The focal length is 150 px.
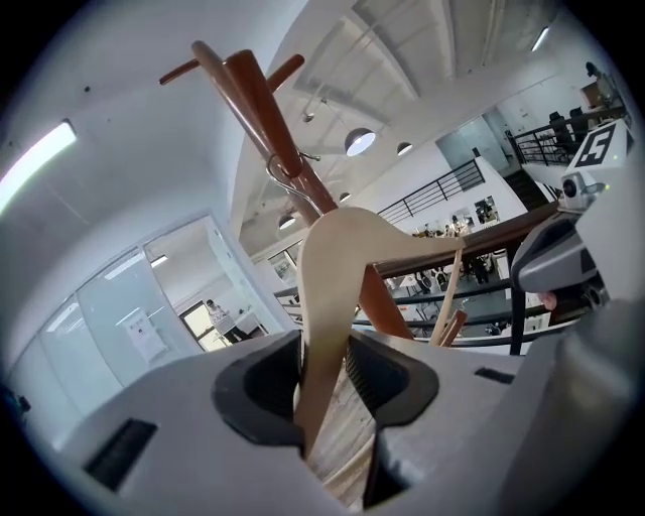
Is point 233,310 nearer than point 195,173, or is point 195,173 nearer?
point 195,173

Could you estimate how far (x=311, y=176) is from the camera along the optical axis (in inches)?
5.41

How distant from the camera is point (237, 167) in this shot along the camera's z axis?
3.504 feet

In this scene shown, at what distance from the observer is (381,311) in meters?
0.142

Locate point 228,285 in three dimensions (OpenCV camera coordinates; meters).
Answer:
(-2.807, 0.852, 3.984)

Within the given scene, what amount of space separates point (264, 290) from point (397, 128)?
6.593 metres

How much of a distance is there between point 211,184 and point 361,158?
577.4 centimetres

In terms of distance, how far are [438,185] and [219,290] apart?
26.878 ft

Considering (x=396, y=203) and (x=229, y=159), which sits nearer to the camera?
(x=229, y=159)

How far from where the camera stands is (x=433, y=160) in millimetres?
4415

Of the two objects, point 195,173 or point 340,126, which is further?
point 340,126

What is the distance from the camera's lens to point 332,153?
4.446 meters

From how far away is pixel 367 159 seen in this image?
217.56 inches

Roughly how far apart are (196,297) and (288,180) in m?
5.034

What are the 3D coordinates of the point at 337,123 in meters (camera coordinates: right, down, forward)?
(0.330, -3.461, 3.199)

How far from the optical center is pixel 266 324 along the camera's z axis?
7.487ft

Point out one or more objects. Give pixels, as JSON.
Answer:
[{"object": "hanger", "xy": [343, 263]}]

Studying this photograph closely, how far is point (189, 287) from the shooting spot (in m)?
3.255
